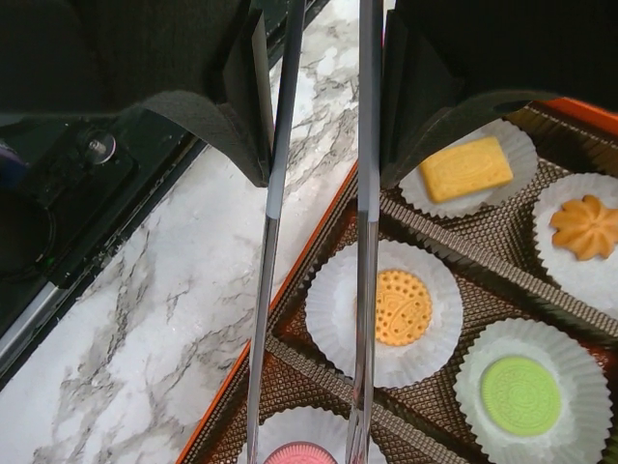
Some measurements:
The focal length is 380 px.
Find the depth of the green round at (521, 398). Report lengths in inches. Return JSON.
{"value_in": 8.9}
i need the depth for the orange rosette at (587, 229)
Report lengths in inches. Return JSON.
{"value_in": 9.5}
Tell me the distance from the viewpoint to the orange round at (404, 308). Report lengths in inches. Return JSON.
{"value_in": 9.5}
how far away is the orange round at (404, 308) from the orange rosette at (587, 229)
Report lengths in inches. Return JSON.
{"value_in": 5.1}
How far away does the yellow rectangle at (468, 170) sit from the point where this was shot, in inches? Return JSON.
{"value_in": 10.1}
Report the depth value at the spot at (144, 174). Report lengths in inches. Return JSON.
{"value_in": 11.7}
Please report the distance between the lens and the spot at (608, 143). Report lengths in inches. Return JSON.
{"value_in": 8.8}
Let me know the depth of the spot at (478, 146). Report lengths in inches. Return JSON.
{"value_in": 10.2}
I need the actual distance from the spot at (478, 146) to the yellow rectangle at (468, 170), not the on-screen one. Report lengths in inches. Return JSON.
{"value_in": 0.8}
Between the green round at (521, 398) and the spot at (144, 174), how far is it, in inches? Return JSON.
{"value_in": 12.0}
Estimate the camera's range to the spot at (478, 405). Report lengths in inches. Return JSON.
{"value_in": 9.0}
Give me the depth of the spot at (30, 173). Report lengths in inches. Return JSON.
{"value_in": 11.8}
